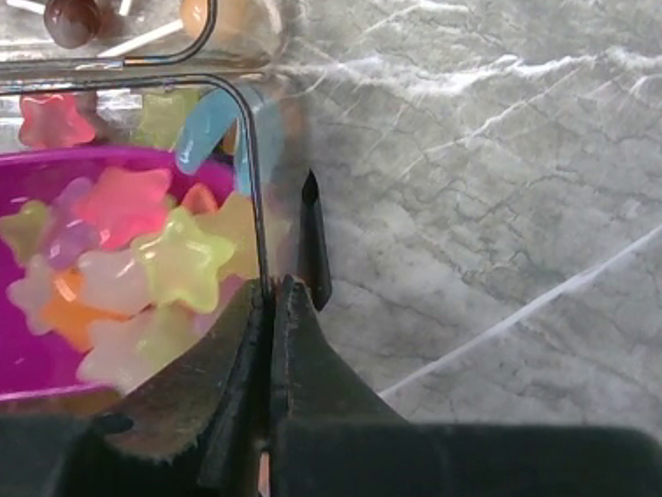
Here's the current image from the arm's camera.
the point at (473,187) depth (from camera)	7 inches
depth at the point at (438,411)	8 inches
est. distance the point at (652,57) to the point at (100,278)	5 inches
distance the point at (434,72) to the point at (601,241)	2 inches
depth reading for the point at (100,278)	6 inches
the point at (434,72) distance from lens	7 inches
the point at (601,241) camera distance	7 inches
